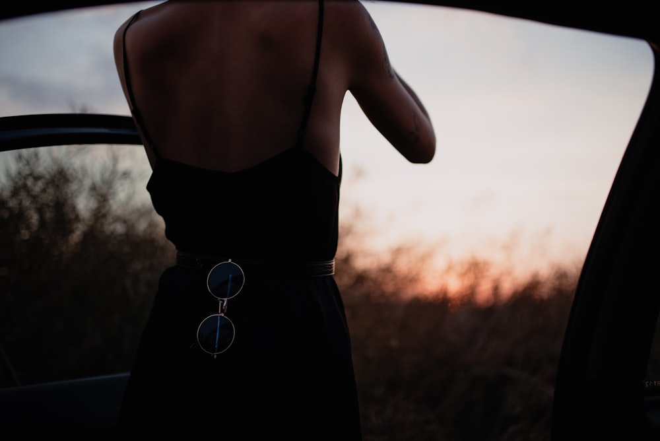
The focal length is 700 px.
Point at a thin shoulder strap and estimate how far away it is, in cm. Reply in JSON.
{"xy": [130, 92], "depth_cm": 104.6}
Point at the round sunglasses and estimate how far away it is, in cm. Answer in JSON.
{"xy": [218, 322], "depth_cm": 96.5}
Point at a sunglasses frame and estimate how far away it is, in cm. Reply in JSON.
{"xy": [220, 305], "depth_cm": 97.5}
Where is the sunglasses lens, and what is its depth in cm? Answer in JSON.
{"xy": [215, 334], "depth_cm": 96.2}
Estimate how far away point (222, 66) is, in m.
0.960
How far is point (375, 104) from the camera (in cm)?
108.0
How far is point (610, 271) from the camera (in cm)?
94.8
